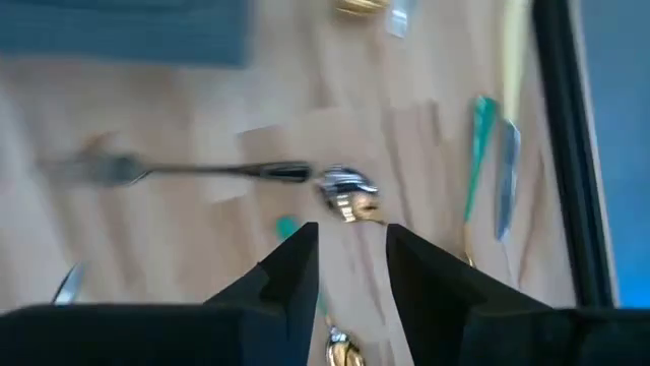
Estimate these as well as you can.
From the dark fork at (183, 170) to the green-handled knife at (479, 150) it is 25.8 centimeters.
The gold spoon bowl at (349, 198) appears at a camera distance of 28.4 centimeters.
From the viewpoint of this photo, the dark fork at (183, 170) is 28.3 centimeters away.
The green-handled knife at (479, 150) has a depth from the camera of 28.9 centimeters.
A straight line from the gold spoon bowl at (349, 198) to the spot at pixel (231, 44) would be 16.3 centimeters long.
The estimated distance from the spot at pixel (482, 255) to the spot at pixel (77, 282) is 35.9 centimeters.
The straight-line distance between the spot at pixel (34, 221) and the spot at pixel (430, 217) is 34.1 centimeters.
